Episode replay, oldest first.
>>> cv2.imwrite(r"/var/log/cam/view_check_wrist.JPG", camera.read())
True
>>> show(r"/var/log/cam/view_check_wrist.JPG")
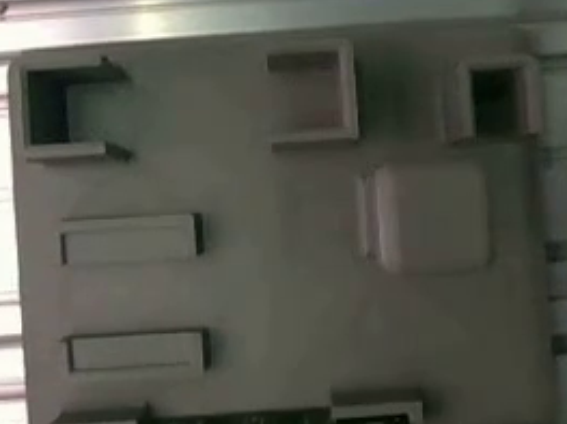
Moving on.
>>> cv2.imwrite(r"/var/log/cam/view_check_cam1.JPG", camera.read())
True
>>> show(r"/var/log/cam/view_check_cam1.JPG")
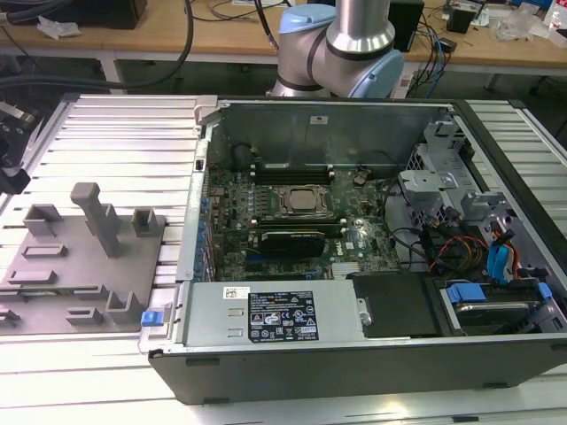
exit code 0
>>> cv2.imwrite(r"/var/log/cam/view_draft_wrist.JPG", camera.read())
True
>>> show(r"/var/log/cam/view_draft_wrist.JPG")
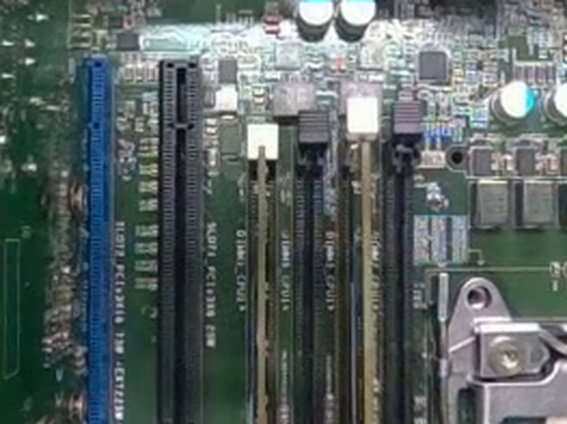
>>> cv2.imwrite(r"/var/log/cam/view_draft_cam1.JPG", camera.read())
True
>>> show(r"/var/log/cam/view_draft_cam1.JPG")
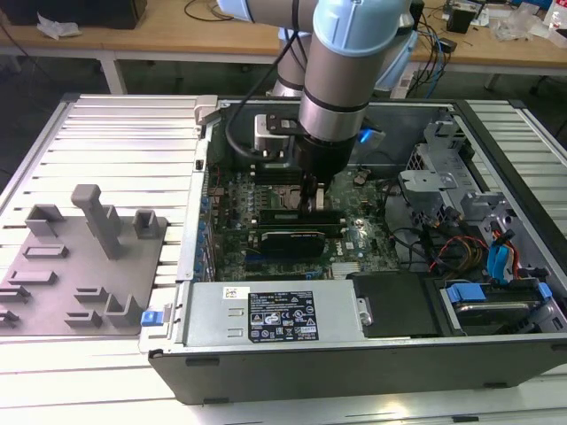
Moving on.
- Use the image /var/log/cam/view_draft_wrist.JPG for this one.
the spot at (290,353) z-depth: 7.6 in.
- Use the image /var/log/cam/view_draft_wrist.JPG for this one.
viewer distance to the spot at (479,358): 7.5 in.
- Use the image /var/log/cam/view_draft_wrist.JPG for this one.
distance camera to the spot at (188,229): 7.6 in.
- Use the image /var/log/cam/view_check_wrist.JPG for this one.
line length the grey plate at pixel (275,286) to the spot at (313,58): 3.7 in.
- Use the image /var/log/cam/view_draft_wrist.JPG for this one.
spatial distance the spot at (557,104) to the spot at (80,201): 4.2 in.
